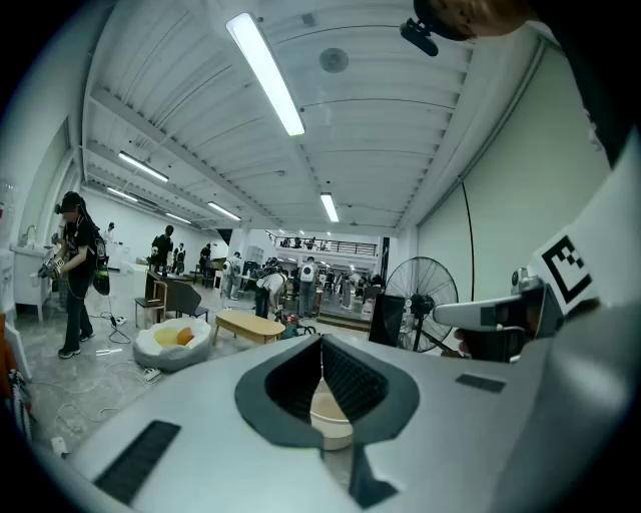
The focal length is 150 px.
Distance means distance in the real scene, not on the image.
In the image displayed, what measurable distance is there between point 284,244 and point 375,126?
5.324 meters

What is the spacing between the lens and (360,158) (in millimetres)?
2050

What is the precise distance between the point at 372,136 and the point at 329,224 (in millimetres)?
3316

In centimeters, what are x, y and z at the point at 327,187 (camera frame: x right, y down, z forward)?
(10.1, -145.7, 299.8)

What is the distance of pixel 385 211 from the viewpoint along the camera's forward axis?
11.949 ft

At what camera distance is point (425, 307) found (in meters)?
1.124

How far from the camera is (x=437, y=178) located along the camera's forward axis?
1.727 metres

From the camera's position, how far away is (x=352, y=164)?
7.268 ft

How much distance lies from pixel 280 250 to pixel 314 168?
4.275 metres

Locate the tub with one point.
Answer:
(331, 413)

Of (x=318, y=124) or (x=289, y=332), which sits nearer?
(x=318, y=124)

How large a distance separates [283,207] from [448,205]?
12.955 feet

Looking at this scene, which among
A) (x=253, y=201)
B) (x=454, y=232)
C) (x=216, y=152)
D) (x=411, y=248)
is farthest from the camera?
(x=253, y=201)

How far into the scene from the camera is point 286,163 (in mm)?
2365

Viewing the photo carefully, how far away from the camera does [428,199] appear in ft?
7.249

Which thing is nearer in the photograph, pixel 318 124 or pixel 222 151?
pixel 318 124

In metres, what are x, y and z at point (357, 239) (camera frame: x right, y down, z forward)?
(1.454, -0.719, 6.168)

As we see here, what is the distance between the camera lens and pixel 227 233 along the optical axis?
5.336m
